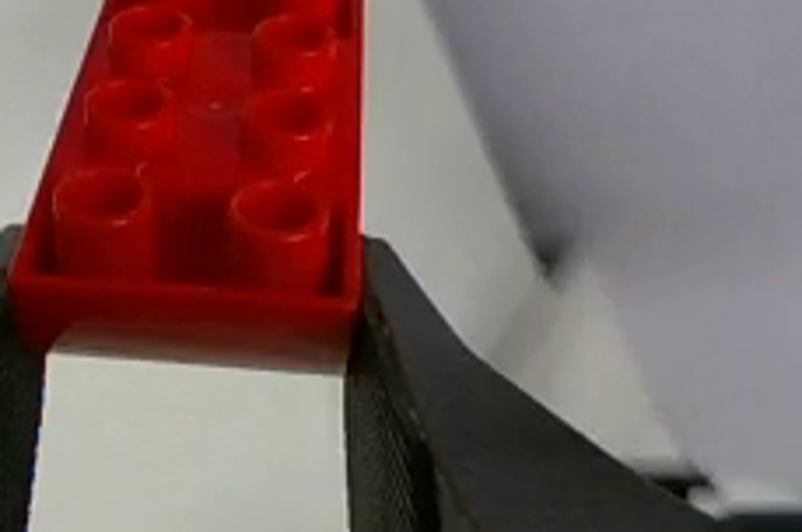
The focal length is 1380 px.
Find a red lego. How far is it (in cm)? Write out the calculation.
Pixel: (194, 222)
Endpoints: (59, 143), (359, 163)
Size in the image = sqrt((359 - 59)^2 + (163 - 143)^2) = 301 px
True size: about 3.0 cm
Distance from the camera = focal length * true size / size in the image = 1380 * 3.0 / 301 = 13.8 cm
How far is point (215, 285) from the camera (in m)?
0.12
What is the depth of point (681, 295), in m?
0.87
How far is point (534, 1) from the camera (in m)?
0.83
